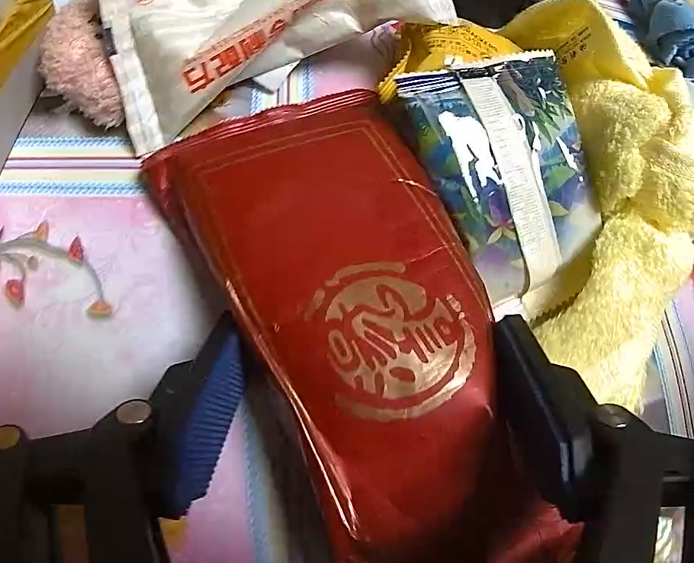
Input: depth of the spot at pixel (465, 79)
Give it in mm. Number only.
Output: 135
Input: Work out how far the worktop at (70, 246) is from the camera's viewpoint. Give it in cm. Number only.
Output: 12.8
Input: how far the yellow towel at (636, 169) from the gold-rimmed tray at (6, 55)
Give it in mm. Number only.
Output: 213
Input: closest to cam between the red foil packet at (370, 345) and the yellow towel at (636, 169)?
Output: red foil packet
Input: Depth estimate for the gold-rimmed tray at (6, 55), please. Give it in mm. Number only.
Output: 111
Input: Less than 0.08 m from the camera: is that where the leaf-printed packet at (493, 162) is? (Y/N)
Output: N
